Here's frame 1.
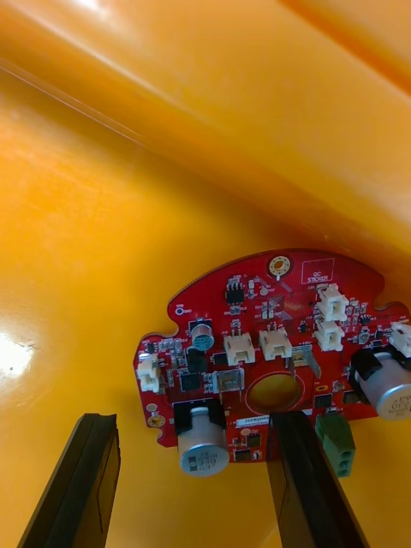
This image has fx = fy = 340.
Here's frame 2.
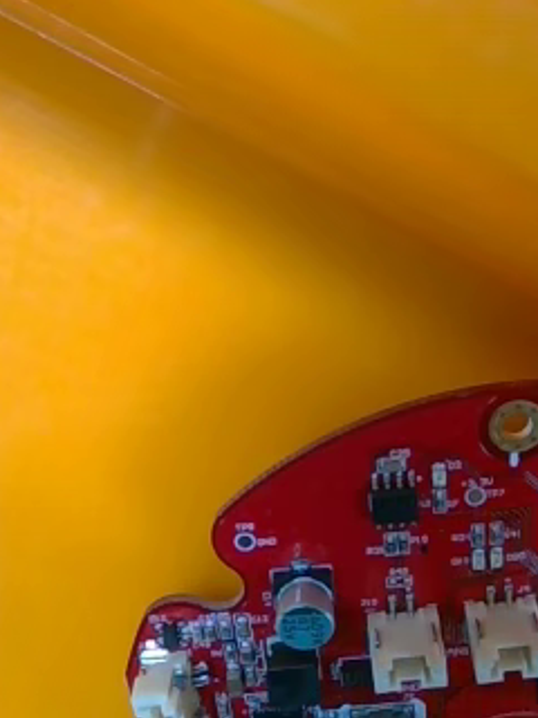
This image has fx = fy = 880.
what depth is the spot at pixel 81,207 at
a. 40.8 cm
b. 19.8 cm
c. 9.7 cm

c. 9.7 cm

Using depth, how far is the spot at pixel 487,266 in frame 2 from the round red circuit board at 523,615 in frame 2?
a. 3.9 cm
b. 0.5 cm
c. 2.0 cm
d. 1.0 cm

a. 3.9 cm

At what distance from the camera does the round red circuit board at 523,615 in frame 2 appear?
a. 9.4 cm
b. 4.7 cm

a. 9.4 cm

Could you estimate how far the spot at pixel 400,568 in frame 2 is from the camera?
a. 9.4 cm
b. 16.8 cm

a. 9.4 cm

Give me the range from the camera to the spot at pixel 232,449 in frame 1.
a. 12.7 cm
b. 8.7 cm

a. 12.7 cm

